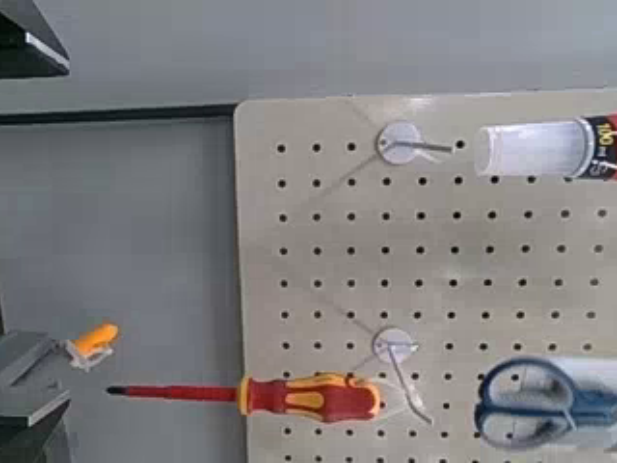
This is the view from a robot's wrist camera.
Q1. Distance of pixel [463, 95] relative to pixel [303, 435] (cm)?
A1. 33.1

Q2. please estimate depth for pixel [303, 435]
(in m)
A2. 0.393

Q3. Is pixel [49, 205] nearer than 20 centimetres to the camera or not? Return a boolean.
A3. false

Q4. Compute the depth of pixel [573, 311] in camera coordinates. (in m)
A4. 0.372

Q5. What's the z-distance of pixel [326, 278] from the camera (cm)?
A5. 36.7

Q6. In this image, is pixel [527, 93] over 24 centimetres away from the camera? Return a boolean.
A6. true

